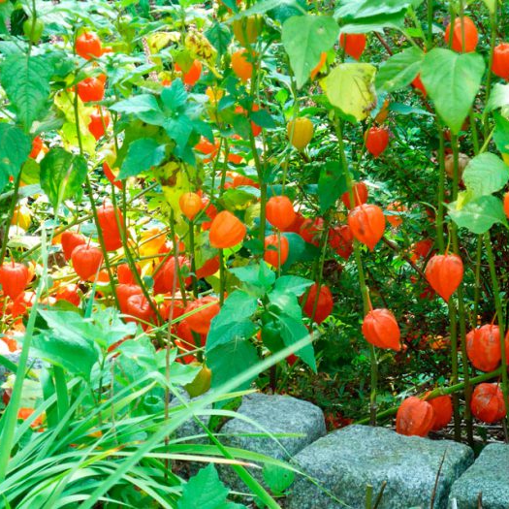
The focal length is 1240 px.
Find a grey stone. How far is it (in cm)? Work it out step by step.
Location: (273, 424)
Opposite edges: (219, 468), (318, 407)
Size in the image = √((318 − 219)² + (468 − 407)²) = 116 px
Actual size ≈ 14.8 cm
Depth = focal length × actual size / size in the image = 1240 × 14.8 / 116 = 158.2 cm
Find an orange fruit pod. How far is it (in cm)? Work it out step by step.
Location: (445, 274)
Opposite edges: (445, 255), (445, 301)
Size in the image = 301 − 255 = 46 px
Actual size ≈ 5.3 cm
Depth = focal length × actual size / size in the image = 1240 × 5.3 / 46 = 142.9 cm
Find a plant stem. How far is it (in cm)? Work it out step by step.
Location: (361, 275)
Opposite edges: (337, 118), (375, 424)
Size in the image = √((375 − 337)² + (424 − 118)²) = 308 px
Actual size ≈ 38.5 cm
Depth = focal length × actual size / size in the image = 1240 × 38.5 / 308 = 155.0 cm
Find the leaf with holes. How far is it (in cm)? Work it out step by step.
Location: (452, 83)
Opposite edges: (449, 49), (457, 133)
Size in the image = √((457 − 449)² + (133 − 49)²) = 84 px
Actual size ≈ 8.8 cm
Depth = focal length × actual size / size in the image = 1240 × 8.8 / 84 = 129.9 cm
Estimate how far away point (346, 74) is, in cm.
145.7
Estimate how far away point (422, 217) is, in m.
1.733
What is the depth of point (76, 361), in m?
1.315
